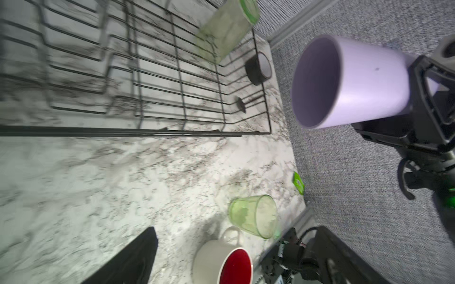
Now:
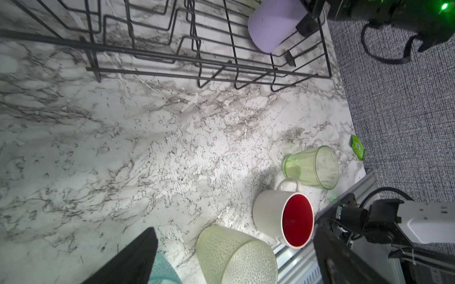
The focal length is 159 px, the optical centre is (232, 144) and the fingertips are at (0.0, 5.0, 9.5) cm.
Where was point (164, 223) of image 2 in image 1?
out of view
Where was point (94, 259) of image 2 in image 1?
out of view
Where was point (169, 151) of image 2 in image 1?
[90, 213]
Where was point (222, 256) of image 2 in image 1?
out of view
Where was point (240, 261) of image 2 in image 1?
out of view
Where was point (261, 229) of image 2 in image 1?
out of view
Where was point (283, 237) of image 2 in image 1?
out of view
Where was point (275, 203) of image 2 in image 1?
[214, 260]
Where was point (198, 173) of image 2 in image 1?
[129, 234]
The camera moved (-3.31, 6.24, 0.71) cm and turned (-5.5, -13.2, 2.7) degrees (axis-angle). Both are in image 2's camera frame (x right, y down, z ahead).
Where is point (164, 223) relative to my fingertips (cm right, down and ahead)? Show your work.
Same point in image 1: out of view, so can't triangulate
Depth by eye: about 23.6 cm
Right of the camera: about -10.2 cm
Down from the camera: about 11.0 cm
From the fingertips = (right, down, depth) - fingertips = (-10.2, 11.0, 23.6) - (0.0, 5.0, 9.5) = (-10.2, 6.0, 14.1) cm
Would the fingertips close on that exact spot? no
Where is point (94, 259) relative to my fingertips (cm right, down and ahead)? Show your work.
Same point in image 1: out of view, so can't triangulate
Depth by eye: about 19.3 cm
Right of the camera: about -16.9 cm
Down from the camera: about 13.0 cm
From the fingertips = (right, down, depth) - fingertips = (-16.9, 13.0, 19.3) - (0.0, 5.0, 9.5) = (-16.9, 8.0, 9.8) cm
Would the fingertips close on that exact spot? no
